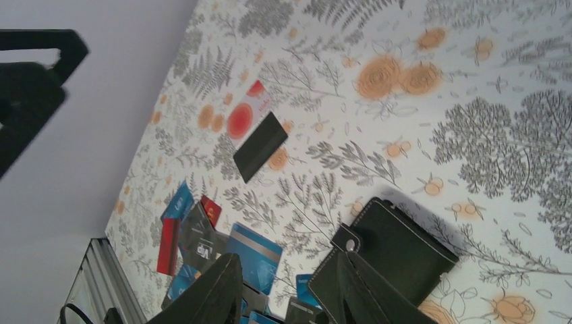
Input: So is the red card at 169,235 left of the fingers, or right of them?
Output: Hmm, left.
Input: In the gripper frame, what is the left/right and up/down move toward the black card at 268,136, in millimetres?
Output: To center the black card at 268,136 on the tool axis, the gripper moves 33 millimetres to the left and 53 millimetres down.
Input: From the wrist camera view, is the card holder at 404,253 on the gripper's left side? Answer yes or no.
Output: No
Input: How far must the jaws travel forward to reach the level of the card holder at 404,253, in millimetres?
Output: The card holder at 404,253: 97 millimetres.
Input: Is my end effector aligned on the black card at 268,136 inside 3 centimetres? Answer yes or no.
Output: No
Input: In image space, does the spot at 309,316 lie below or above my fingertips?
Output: The spot at 309,316 appears below the fingertips in the image.
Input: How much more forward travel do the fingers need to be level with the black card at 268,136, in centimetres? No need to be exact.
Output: About 27 centimetres along the axis.
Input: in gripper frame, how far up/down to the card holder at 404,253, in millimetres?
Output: The up/down offset of the card holder at 404,253 from the tool axis, in the tool frame, is 81 millimetres down.
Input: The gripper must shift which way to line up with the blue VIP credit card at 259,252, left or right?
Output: Left, judging by the image.
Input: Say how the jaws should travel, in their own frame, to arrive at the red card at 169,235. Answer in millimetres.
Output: The hand-frame displacement from the fingertips to the red card at 169,235 is 197 millimetres to the left, 227 millimetres down and 288 millimetres forward.
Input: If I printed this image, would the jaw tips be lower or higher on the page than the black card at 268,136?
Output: In the image, the jaw tips appear lower than the black card at 268,136.
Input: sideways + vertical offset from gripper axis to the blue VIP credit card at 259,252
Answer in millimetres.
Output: Move the gripper 39 millimetres to the left and 161 millimetres down.
